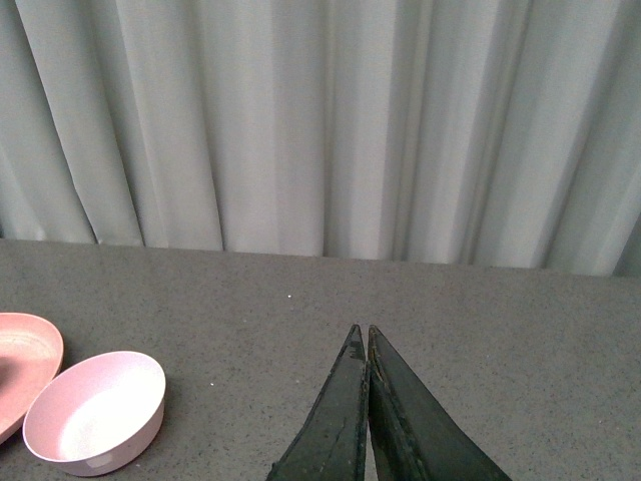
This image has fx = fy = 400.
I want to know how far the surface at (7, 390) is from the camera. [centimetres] 44.1
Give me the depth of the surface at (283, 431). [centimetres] 40.5
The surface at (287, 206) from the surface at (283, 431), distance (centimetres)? 35.1
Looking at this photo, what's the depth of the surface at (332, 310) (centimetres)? 57.2
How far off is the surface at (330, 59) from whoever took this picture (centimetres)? 55.1
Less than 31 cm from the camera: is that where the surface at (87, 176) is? Nope
